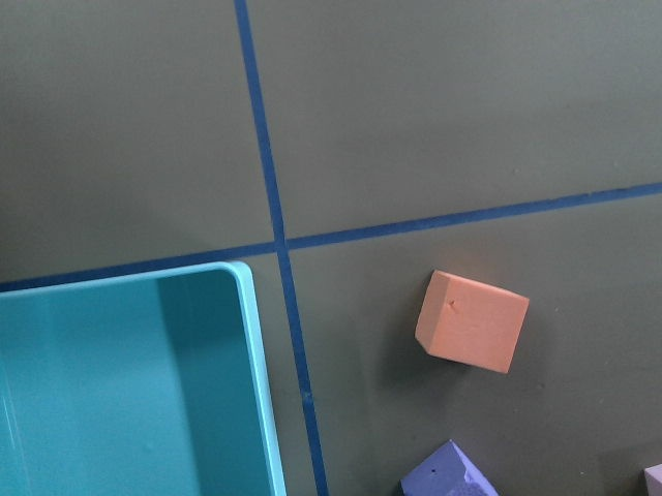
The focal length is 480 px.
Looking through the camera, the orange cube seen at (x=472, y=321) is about 36.2 cm away.
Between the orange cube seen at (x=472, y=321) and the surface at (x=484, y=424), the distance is 12.7 cm.
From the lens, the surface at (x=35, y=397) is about 41.3 cm away.
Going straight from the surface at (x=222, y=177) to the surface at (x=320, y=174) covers 8.2 cm.
